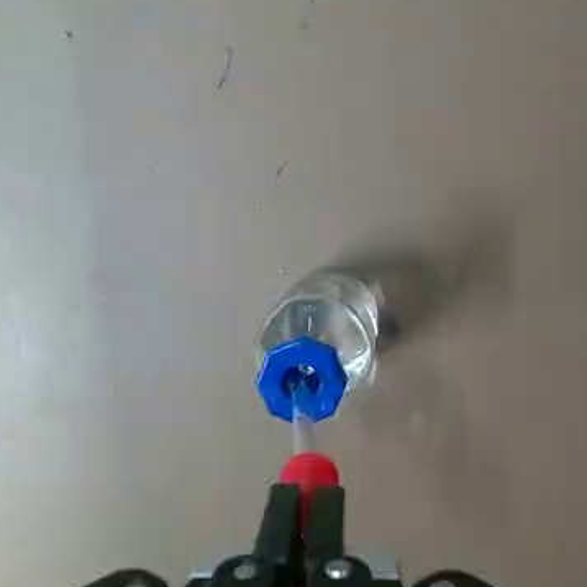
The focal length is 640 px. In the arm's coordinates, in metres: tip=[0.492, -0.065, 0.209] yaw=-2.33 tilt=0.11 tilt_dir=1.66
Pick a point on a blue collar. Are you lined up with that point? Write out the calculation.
Blue collar: pixel (299, 377)
Going straight down, the gripper lands at: (342, 380)
Offset right in the image ≈ -0.018 m
Offset up in the image ≈ -0.001 m
Image right, in the arm's axes = (cos(yaw), sin(yaw)) = (cos(-2.33), sin(-2.33)) = (-0.688, -0.725)
Image up, in the arm's axes = (-sin(yaw), cos(yaw)) = (0.725, -0.688)
Move = offset right × image right + offset up × image up = -0.018 × (-0.688, -0.725) + (-0.001) × (0.725, -0.688) = (0.012, 0.014) m
Goal = tip + move = (0.492, -0.065) + (0.012, 0.014) = (0.504, -0.051) m
Length of the move = √(0.012² + 0.014²) = 0.018 m
Lined up (within 0.02 m)? 0.018 < 0.02, so yes
